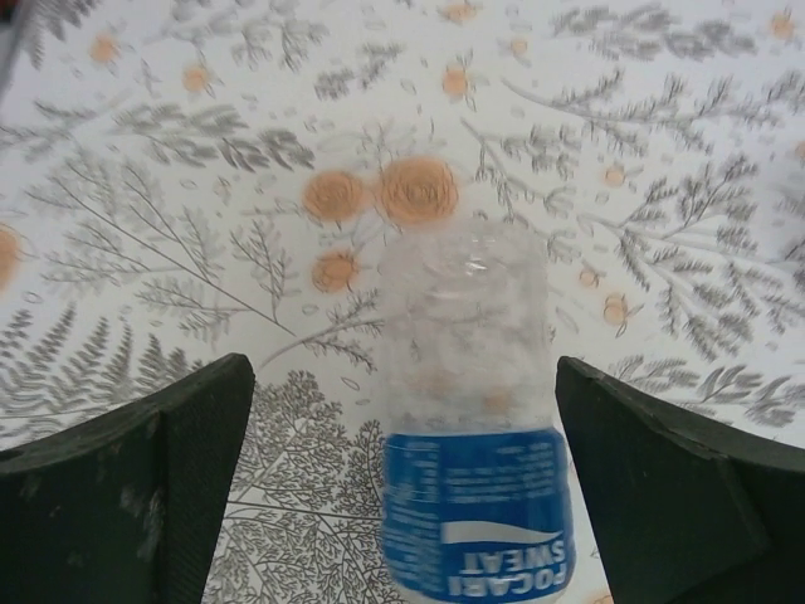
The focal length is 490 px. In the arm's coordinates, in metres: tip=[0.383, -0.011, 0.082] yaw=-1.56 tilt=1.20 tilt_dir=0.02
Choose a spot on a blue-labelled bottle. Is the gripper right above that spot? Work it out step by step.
Blue-labelled bottle: pixel (472, 415)
Where the gripper would land: (405, 397)
Offset right in the image ≈ 0.029 m
Offset up in the image ≈ -0.007 m
Image right, in the arm's axes = (cos(yaw), sin(yaw)) = (cos(-1.56), sin(-1.56)) = (0.011, -1.000)
Image up, in the arm's axes = (-sin(yaw), cos(yaw)) = (1.000, 0.011)
Move = offset right · image right + offset up · image up = 0.029 · (0.011, -1.000) + (-0.007) · (1.000, 0.011) = (-0.007, -0.029) m
Goal = tip + move = (0.383, -0.011) + (-0.007, -0.029) = (0.376, -0.040) m
Distance to move = √((-0.007)² + (-0.029)²) = 0.030 m
Lined up (within 0.02 m)? 0.030 ≥ 0.02, so no
